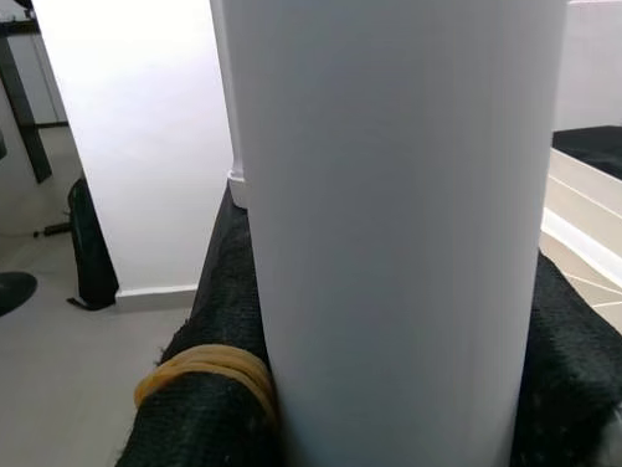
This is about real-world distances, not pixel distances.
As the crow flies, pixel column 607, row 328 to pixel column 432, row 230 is 28 millimeters.
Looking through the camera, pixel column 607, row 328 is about 61 millimeters away.
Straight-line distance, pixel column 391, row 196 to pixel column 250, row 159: 17 millimeters.
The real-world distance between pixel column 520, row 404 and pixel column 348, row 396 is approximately 23 millimeters.
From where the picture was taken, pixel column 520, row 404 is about 62 millimeters away.
